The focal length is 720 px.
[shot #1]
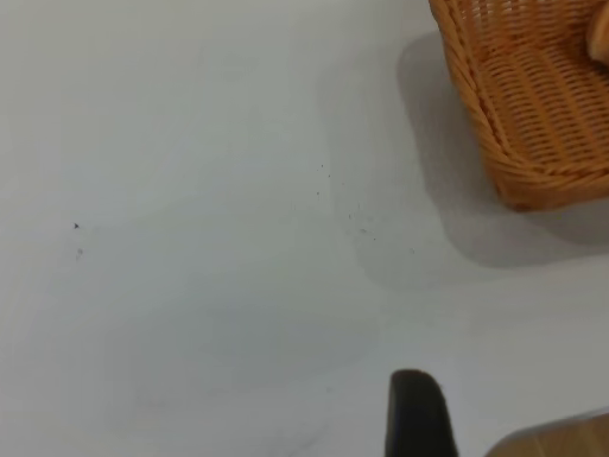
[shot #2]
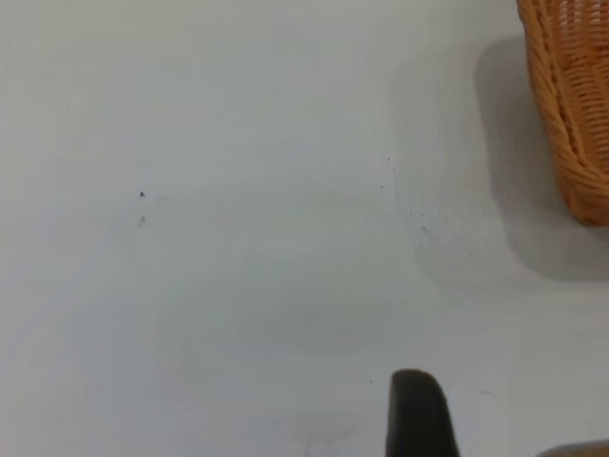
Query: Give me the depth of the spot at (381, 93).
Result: 53.6cm
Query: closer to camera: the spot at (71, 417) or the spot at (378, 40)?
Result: The spot at (71, 417)
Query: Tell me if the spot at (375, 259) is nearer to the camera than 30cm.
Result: No
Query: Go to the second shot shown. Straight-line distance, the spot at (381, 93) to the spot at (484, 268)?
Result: 15.6cm
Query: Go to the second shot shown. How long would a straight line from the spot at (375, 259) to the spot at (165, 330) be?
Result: 14.1cm
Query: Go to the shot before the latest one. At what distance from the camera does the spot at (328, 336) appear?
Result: 44.4cm
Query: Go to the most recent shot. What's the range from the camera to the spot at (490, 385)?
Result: 42.6cm
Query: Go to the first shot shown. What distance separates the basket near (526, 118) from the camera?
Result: 50.8cm
